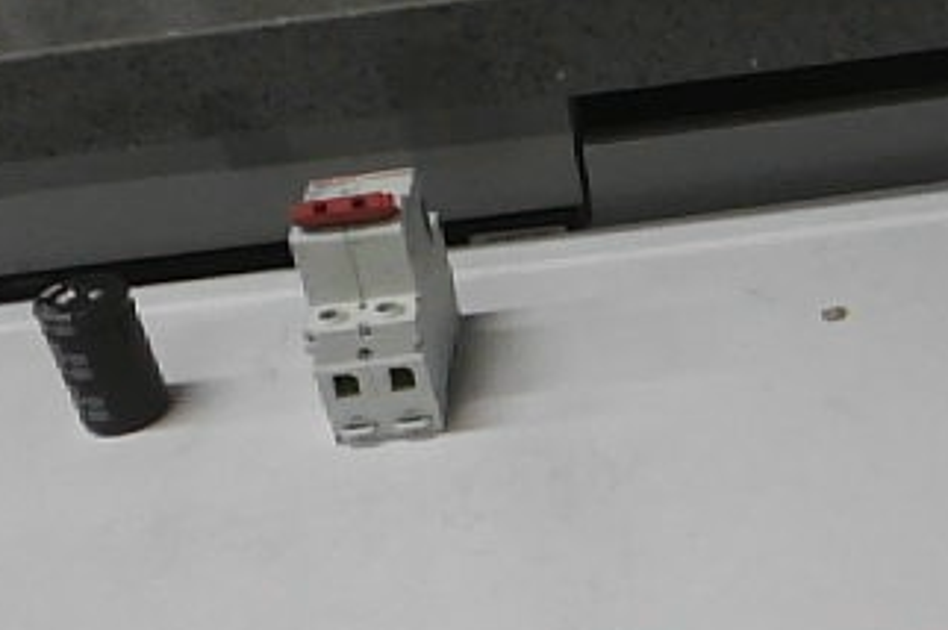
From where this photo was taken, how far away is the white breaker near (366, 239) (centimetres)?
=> 44 centimetres
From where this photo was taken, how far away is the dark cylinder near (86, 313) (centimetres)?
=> 46 centimetres
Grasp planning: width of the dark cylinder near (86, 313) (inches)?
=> 1 inch
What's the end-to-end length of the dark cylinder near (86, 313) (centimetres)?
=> 5 centimetres
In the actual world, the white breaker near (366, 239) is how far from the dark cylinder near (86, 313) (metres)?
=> 0.10 metres
